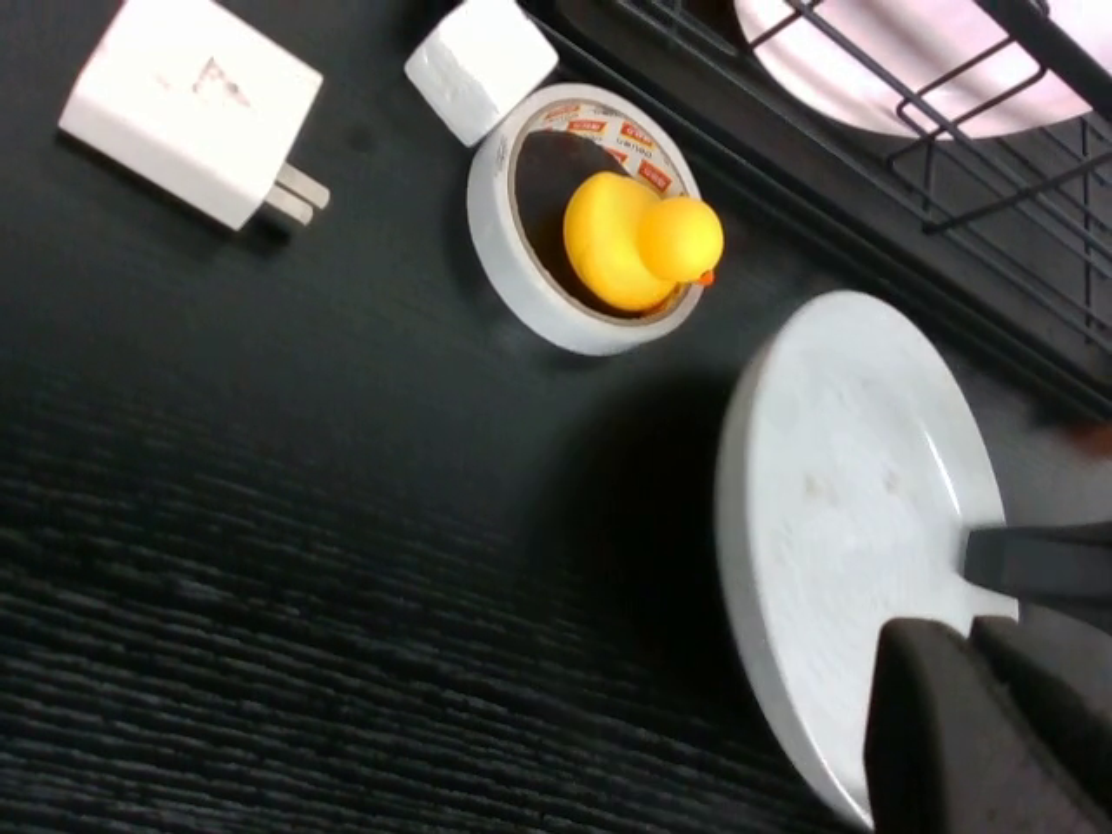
Which side of the tape roll is the rack at (982, 233) on in the image, left or right?
Answer: Right
If a person carried the toy duck to the rack at (982, 233), would they be moving it farther from the camera or closer to the camera?
Answer: Farther
Imagine someone sliding the plate at (855, 469) over to the tape roll. Right or left, in the image?
Answer: Left
Seen from the camera, does the plate at (855, 469) appear closer or farther than the charger?
Answer: Farther
